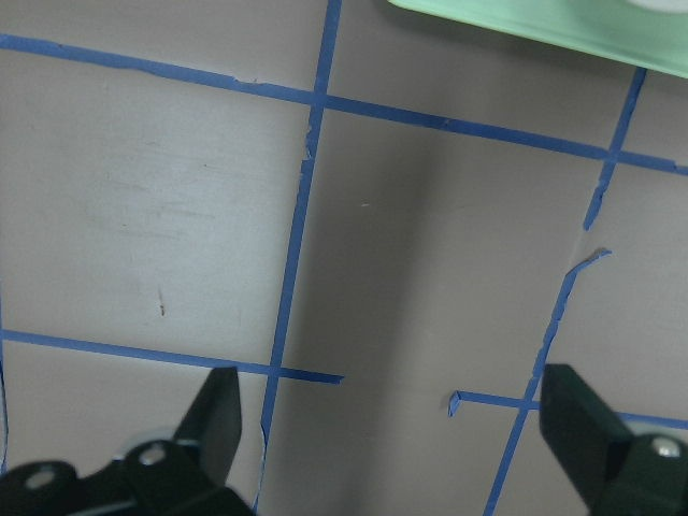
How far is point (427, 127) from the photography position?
39.3 centimetres

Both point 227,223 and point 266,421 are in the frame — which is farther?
point 266,421

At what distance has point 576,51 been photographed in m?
0.381

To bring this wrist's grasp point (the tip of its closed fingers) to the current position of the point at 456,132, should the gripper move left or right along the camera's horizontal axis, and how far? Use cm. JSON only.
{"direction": "right", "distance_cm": 7.0}

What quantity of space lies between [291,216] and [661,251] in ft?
1.051

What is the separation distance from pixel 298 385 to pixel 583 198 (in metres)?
0.297

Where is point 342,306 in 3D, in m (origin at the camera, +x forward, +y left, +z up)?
(0.438, 0.009, -0.044)

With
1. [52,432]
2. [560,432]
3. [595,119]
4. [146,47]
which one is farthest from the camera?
[52,432]

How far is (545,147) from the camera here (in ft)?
1.321

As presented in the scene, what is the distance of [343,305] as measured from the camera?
438 mm

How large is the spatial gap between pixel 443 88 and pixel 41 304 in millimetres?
374

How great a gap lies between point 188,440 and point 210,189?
0.314 metres

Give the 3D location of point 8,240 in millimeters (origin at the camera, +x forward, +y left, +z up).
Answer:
(403, 277, 13)

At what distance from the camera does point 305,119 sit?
386 mm

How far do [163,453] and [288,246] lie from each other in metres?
0.322

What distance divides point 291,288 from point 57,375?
22.5 centimetres

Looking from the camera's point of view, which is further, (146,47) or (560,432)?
(146,47)

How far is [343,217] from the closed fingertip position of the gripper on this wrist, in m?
0.264

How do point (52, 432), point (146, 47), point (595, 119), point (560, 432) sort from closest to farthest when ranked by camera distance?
point (560, 432) < point (146, 47) < point (595, 119) < point (52, 432)

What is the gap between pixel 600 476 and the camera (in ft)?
0.352

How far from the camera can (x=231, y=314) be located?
0.435m

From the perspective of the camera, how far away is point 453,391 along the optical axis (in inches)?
18.56

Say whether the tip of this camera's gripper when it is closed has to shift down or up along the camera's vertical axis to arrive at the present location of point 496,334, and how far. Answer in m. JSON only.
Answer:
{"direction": "down", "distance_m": 0.032}

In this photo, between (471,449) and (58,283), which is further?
(471,449)

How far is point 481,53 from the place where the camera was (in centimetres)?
37.7

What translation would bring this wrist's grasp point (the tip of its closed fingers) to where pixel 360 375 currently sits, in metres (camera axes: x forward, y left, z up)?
(0.302, 0.004, -0.071)

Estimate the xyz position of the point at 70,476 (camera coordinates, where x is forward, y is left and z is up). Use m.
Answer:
(0.094, 0.053, -0.042)
